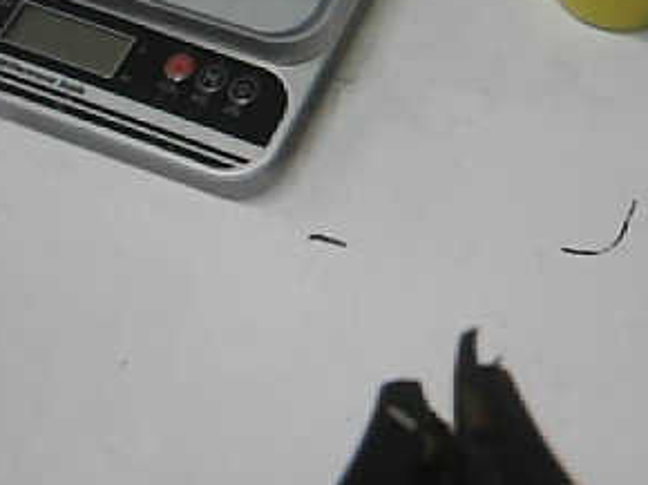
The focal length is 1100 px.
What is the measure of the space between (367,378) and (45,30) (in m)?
0.197

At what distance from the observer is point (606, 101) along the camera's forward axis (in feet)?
1.459

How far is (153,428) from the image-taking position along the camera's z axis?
0.412 m

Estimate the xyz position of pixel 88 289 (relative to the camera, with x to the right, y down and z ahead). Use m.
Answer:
(-0.090, 0.017, 0.437)

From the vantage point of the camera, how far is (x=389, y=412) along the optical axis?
105 millimetres

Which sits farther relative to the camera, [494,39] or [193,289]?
[494,39]

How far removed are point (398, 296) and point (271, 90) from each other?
0.318 ft

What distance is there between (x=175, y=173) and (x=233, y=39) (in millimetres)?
59

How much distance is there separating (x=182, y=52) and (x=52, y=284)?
10.5 centimetres

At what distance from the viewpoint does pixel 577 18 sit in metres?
0.461

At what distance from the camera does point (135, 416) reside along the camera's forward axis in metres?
0.414

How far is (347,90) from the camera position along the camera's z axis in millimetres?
461

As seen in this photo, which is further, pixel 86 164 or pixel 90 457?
pixel 86 164

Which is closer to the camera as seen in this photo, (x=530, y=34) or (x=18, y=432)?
(x=18, y=432)

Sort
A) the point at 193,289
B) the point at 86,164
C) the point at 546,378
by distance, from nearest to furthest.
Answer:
1. the point at 546,378
2. the point at 193,289
3. the point at 86,164

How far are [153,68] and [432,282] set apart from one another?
0.469 feet

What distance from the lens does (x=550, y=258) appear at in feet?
1.378

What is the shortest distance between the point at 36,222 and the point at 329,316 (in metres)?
0.125

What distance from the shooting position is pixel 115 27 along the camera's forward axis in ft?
1.507

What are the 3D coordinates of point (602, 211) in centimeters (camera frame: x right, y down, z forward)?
(10.9, -1.2, 42.5)

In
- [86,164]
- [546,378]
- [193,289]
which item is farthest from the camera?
[86,164]

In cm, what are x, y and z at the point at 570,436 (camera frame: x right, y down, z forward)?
(8.8, 6.9, 39.1)

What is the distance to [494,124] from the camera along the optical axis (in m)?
0.446
